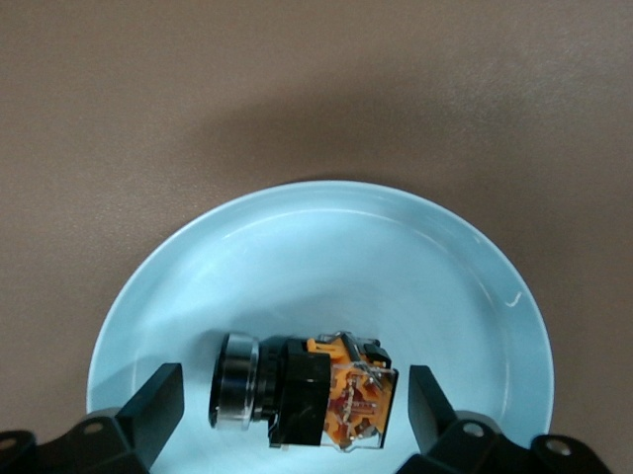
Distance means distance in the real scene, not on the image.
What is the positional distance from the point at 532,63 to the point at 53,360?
0.763 feet

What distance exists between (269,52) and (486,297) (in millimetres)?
130

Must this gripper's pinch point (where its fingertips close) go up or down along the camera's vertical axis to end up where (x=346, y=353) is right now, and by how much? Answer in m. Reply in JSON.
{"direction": "up", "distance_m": 0.019}

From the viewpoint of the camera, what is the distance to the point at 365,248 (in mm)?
152

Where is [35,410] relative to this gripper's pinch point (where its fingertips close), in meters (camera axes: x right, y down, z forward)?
(-0.113, 0.011, 0.000)

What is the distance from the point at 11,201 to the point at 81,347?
65mm

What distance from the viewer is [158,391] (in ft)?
0.42

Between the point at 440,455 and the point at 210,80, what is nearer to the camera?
the point at 440,455

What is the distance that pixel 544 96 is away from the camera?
155 millimetres

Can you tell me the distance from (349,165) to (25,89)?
0.411 feet

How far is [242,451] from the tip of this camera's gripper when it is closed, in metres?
0.04

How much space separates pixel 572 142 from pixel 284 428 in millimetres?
162

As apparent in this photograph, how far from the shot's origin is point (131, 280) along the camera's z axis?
139mm

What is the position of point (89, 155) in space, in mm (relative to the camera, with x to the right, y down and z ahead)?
(-89, -33, 147)

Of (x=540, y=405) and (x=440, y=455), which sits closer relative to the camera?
(x=440, y=455)

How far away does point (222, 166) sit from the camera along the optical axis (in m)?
0.15

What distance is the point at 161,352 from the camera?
0.15 metres

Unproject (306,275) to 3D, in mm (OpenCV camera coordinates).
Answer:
(-5, 13, 153)

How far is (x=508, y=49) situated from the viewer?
0.494 feet

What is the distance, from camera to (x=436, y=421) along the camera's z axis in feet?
0.38

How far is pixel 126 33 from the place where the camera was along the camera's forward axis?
5.54 inches

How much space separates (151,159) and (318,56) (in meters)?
0.08

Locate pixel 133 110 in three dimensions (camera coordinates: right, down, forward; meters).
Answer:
(-0.071, -0.050, 0.146)

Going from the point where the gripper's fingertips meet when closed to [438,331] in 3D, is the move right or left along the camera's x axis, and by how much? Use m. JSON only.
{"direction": "right", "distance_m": 0.060}

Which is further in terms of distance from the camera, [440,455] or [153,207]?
[153,207]
